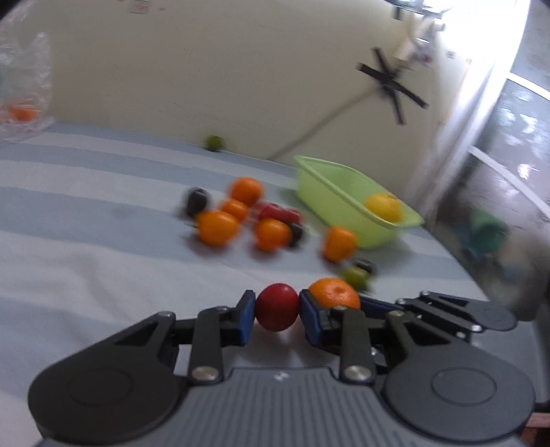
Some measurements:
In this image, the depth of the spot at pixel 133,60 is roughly 30.6 cm.
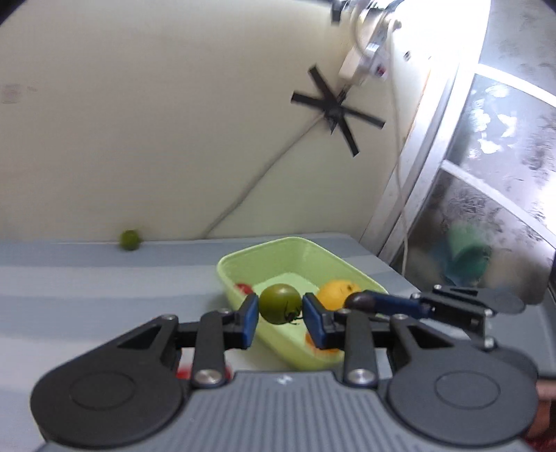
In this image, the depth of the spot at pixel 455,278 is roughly 51.5 cm.
